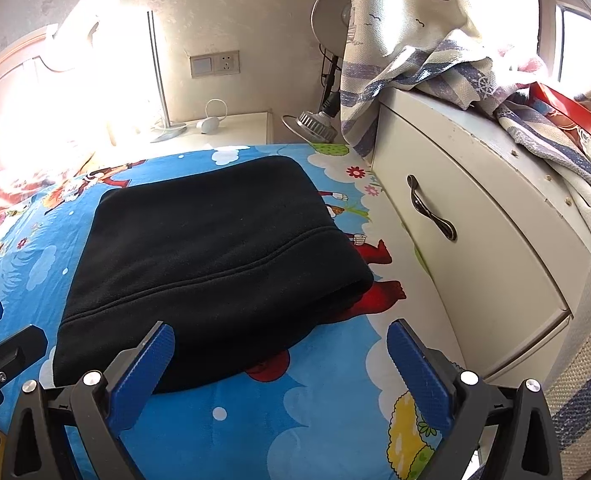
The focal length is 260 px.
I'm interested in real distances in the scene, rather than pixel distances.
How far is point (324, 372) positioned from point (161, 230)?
0.220 metres

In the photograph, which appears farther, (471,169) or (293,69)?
(293,69)

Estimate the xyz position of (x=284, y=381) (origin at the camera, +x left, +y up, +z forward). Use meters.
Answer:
(0.009, -0.125, 0.205)

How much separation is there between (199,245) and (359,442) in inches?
9.05

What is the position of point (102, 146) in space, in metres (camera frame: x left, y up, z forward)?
(0.709, 0.360, 0.725)

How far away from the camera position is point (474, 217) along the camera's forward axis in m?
0.210

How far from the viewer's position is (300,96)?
0.825 m

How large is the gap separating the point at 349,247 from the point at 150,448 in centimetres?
25.3

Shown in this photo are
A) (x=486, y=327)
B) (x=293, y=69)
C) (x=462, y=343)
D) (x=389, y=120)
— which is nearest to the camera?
(x=486, y=327)

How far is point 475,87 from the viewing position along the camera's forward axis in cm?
24.9

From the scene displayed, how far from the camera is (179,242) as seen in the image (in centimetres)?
23.8

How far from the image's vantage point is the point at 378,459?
0.493 ft

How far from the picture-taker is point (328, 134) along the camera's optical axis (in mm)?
628

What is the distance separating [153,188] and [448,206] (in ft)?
1.190

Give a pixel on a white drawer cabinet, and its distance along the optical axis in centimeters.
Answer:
(469,241), 22.1 centimeters

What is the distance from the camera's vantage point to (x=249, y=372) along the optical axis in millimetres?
210

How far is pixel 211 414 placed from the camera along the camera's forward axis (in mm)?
178

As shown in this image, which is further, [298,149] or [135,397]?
[298,149]
